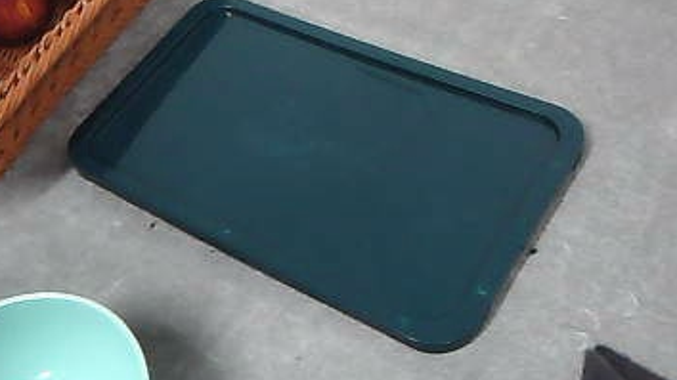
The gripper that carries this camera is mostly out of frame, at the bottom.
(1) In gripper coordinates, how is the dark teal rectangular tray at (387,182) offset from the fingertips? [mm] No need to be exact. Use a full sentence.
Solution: It's 67 mm to the right, 104 mm down and 330 mm forward.
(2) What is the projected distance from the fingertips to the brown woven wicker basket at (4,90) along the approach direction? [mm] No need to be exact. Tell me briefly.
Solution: 356 mm.
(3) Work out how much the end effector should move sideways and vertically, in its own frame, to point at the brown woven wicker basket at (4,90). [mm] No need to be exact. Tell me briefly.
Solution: Move 143 mm to the left and 60 mm down.
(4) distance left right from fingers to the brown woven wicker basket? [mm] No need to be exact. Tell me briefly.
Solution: Looks like 143 mm to the left.
